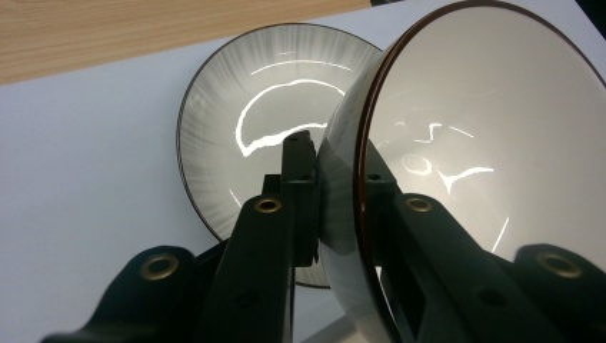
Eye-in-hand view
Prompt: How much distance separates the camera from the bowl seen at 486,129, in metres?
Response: 0.125 meters

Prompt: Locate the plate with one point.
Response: 236,129

